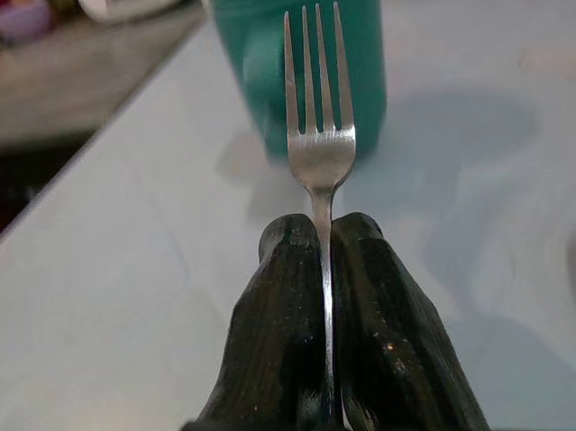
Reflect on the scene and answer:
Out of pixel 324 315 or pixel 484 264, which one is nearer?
pixel 324 315

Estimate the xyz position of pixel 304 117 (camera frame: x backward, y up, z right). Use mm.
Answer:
(-120, 32, 5)

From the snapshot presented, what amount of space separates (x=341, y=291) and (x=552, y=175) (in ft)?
0.48

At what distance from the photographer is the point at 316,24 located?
0.13 metres

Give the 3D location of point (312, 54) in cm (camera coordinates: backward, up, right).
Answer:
(-12.8, 5.7, 0.9)

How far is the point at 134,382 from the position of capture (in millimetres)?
143

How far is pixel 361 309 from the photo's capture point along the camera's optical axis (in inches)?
2.52

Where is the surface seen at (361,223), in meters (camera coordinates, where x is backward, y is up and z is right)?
(-0.088, -0.002, 0.017)

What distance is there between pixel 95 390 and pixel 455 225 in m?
0.16

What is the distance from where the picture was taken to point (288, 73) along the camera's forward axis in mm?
124

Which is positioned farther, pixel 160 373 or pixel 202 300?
pixel 202 300

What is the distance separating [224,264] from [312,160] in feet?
0.27

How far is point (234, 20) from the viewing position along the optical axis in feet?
0.44

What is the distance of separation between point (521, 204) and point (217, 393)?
15.2 centimetres

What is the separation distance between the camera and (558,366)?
0.11m

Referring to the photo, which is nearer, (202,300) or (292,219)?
(292,219)

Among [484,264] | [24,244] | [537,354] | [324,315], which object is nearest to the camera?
[324,315]

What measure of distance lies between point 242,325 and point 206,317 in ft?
0.33

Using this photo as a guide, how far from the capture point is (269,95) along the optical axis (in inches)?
5.07

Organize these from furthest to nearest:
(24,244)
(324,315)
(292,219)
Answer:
(24,244), (292,219), (324,315)

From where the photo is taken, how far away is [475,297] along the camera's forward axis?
131mm

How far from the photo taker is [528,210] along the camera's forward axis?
0.500ft

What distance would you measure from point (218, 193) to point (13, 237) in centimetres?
14.4
